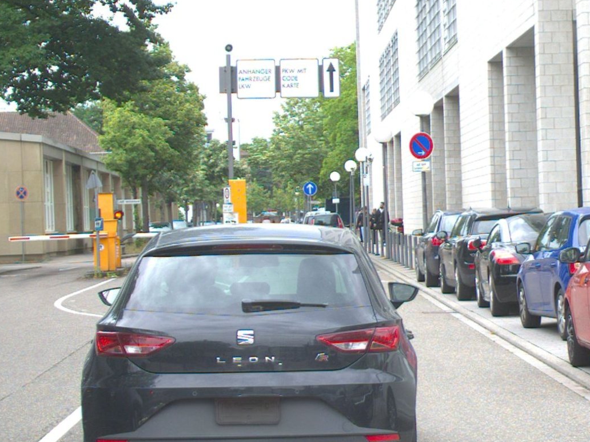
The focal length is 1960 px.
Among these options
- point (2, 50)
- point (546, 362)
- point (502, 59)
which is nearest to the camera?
point (546, 362)

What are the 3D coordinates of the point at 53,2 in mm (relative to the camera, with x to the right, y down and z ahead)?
(-8094, -7283, 66237)

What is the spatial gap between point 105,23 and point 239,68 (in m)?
11.8

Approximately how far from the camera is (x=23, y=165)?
7934cm

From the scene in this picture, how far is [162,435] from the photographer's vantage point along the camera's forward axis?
9185 mm

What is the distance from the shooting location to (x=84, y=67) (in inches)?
2613

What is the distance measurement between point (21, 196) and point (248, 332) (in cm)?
7094

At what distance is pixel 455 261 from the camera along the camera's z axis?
3428cm

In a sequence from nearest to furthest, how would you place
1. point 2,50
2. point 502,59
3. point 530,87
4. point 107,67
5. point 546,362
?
point 546,362 → point 530,87 → point 502,59 → point 2,50 → point 107,67

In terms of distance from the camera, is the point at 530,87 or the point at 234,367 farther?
the point at 530,87

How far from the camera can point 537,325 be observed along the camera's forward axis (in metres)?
23.7

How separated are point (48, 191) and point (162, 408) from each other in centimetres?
7077

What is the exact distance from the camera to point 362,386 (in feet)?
30.5

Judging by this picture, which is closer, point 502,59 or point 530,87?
point 530,87

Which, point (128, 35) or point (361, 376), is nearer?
point (361, 376)

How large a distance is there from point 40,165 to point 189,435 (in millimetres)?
70964

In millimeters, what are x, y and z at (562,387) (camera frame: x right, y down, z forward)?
(2223, 1377, 16214)

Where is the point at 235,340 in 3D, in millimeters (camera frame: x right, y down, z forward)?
(-281, 556, 9233)

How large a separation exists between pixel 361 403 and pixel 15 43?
48.7 m

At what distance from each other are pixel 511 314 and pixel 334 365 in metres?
16.9

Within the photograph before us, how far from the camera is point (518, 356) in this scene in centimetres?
1945

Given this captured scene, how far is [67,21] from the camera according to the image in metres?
62.7

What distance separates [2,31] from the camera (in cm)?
5722
